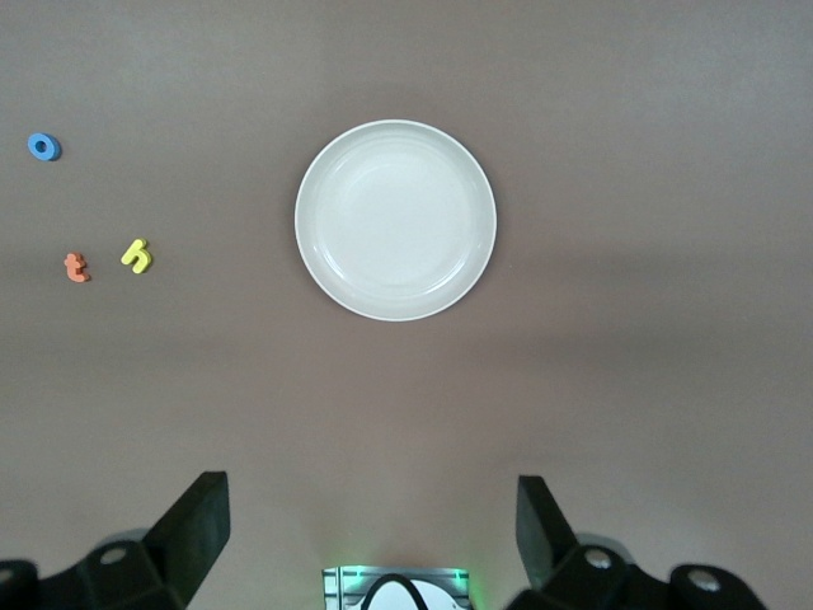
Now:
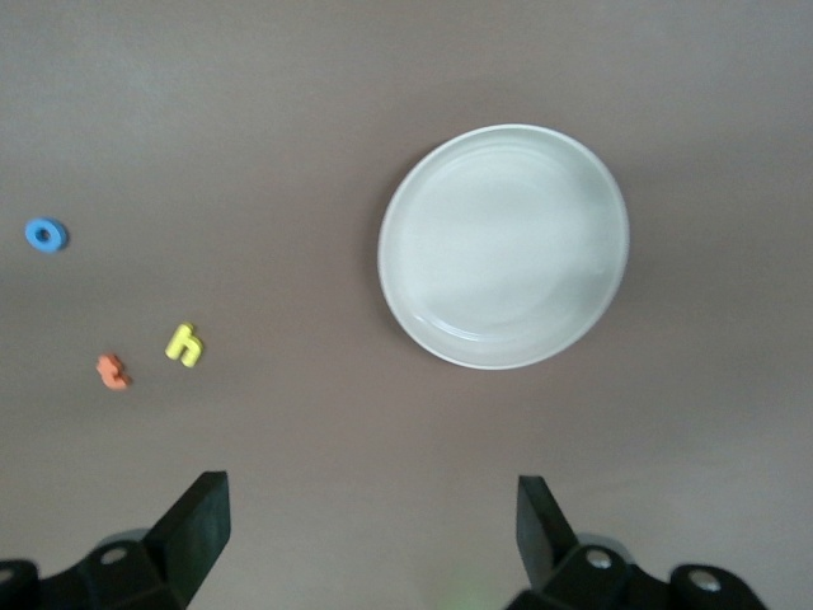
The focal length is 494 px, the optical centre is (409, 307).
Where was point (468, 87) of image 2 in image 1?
[384, 87]
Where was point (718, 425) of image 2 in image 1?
[573, 410]
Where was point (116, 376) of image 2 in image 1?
[78, 272]
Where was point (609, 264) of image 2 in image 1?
[481, 248]
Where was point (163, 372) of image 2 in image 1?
[116, 275]
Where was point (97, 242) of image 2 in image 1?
[82, 159]
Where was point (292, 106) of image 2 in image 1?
[247, 80]
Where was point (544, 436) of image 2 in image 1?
[421, 391]
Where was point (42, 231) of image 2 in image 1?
[41, 143]
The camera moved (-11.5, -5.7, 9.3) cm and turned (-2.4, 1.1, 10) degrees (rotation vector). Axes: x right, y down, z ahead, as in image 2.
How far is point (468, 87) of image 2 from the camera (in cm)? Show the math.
Match in image 1: (384, 87)
Lens distortion: small
With the camera's turn undone = (384, 87) rotated by (2.4, -1.1, -10) degrees = (333, 70)
Parallax in x = 333 - 468 = -135 px
Pixels from centre = 333 - 409 = -76 px
Depth = (focal length * move right - pixels from centre * move ahead) / parallax = (494 * (-11.5) - (-76) * 9.3) / (-135) = (-5681 - (-706.8)) / (-135) = -4974.2 / (-135) = 36.8 cm
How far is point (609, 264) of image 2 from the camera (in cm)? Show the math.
Match in image 1: (481, 248)
Lens distortion: small
With the camera's turn undone = (481, 248) rotated by (2.4, -1.1, -10) degrees = (459, 216)
Parallax in x = 459 - 609 = -150 px
Pixels from centre = 459 - 409 = 50 px
Depth = (focal length * move right - pixels from centre * move ahead) / parallax = (494 * (-11.5) - 50 * 9.3) / (-150) = (-5681 - 465) / (-150) = -6146 / (-150) = 41.0 cm
